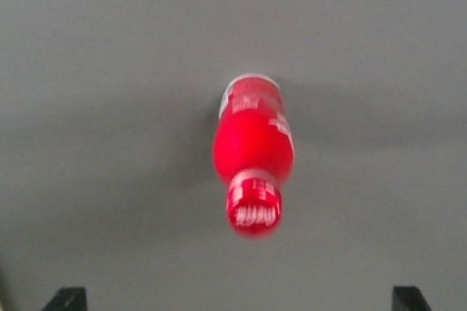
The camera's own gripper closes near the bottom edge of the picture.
Is the bottle at (254, 152) less than 20cm from the gripper's fingertips? Yes
